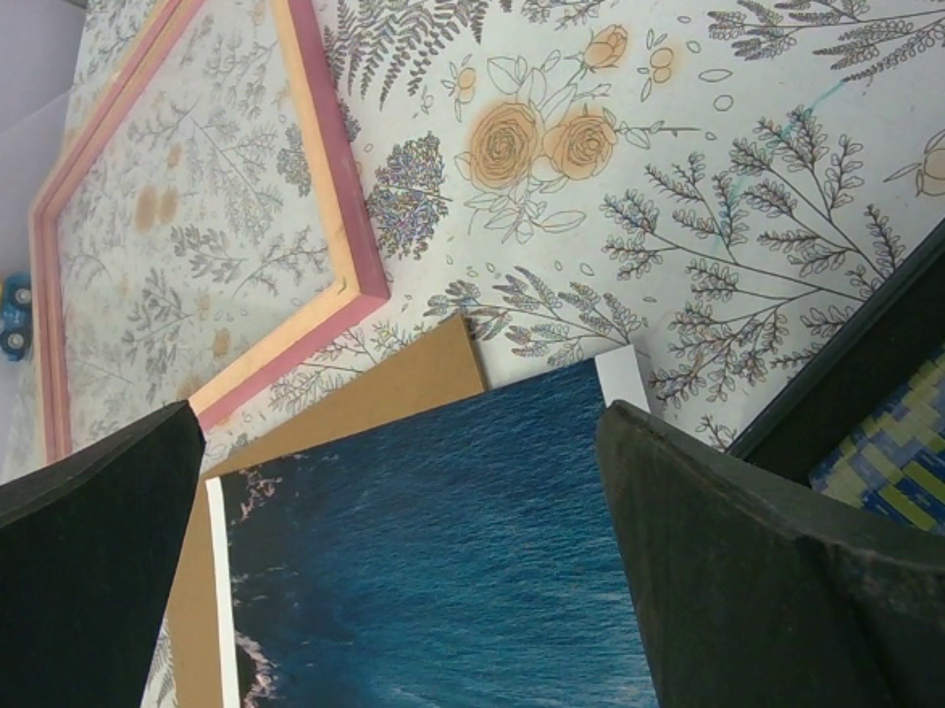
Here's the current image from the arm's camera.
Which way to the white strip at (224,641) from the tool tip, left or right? Pretty sure it's left.
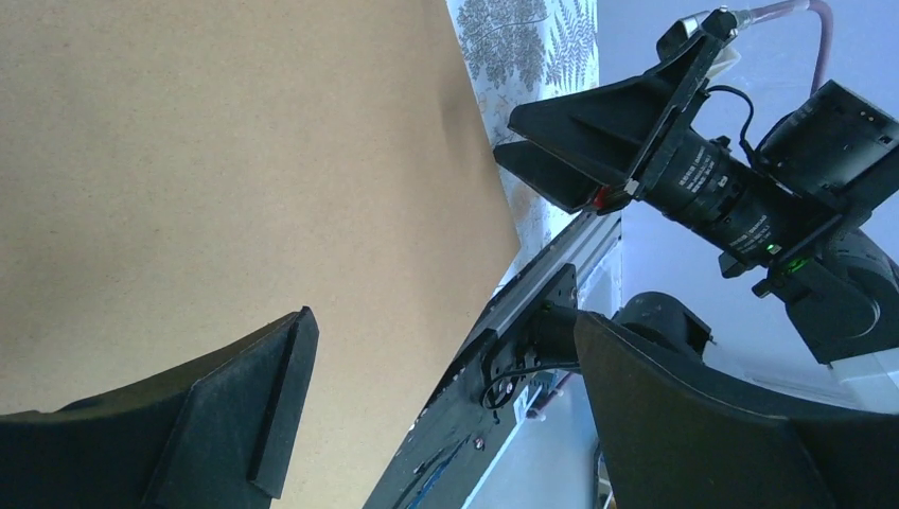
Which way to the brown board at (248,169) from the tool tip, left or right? Pretty sure it's left.
